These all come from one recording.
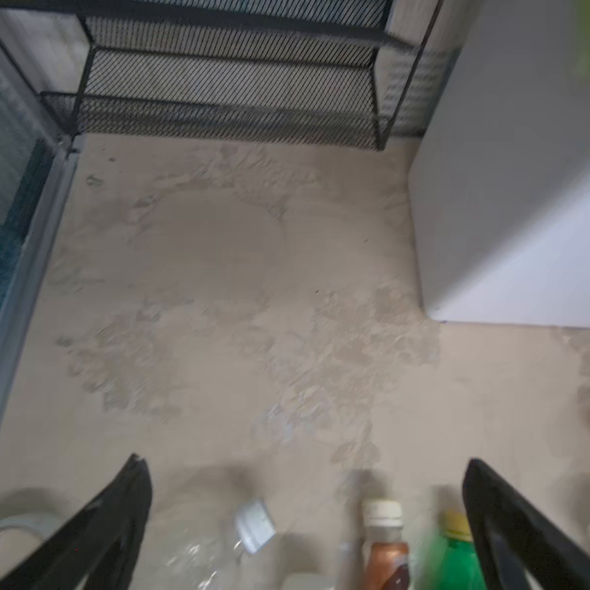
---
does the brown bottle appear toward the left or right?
Right

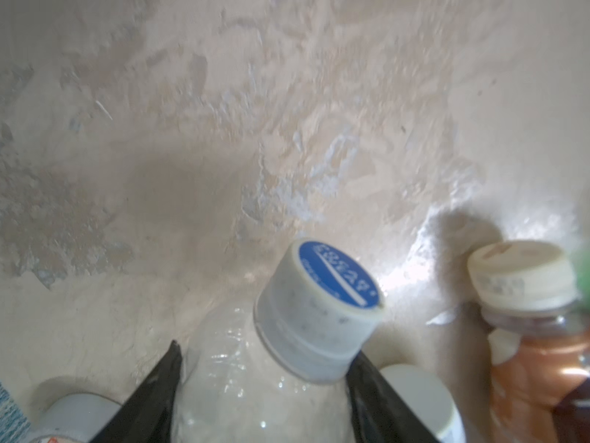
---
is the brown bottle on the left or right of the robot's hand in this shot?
Right

